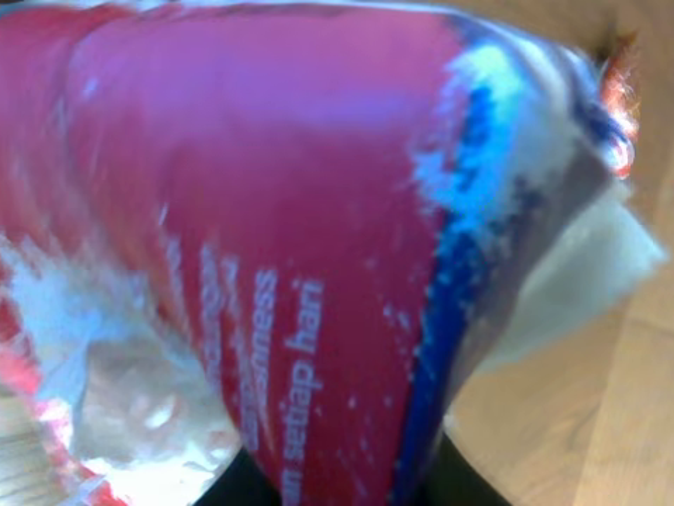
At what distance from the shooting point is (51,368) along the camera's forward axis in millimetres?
139

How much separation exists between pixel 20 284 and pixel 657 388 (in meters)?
0.666

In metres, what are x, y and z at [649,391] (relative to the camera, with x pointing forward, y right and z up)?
(0.563, 0.388, -0.172)

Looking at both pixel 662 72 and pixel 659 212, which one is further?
pixel 659 212

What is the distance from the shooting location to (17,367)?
0.135 metres

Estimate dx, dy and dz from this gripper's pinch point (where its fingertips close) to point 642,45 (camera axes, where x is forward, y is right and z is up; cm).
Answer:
(29.3, 26.3, 21.2)

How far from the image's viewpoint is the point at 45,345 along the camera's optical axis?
0.135 metres

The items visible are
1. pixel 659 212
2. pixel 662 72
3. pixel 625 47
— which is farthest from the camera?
pixel 659 212

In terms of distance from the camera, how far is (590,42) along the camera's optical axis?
32.4 centimetres

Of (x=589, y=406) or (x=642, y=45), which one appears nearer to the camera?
(x=642, y=45)

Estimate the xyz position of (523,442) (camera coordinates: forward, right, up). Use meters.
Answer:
(0.433, 0.177, -0.180)

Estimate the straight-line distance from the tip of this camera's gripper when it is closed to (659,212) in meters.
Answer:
0.591

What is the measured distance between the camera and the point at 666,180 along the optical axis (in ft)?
1.723

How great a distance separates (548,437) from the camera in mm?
479

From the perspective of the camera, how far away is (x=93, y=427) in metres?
0.151

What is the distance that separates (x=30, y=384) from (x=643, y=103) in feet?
1.658

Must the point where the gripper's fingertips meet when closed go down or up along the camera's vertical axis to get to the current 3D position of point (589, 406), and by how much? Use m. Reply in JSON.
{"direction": "down", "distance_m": 0.152}

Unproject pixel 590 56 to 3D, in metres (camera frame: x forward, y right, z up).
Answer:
(0.329, 0.185, 0.143)

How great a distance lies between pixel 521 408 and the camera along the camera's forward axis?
40.9 centimetres

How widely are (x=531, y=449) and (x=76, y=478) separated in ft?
1.403

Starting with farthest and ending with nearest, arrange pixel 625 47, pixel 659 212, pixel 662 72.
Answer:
pixel 659 212 > pixel 662 72 > pixel 625 47

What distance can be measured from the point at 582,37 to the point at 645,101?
160mm

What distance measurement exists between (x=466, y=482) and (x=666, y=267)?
24.22 inches

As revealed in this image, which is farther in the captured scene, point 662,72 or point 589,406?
point 589,406

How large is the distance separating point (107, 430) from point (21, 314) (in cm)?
5.1

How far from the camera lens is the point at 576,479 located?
1.955 feet
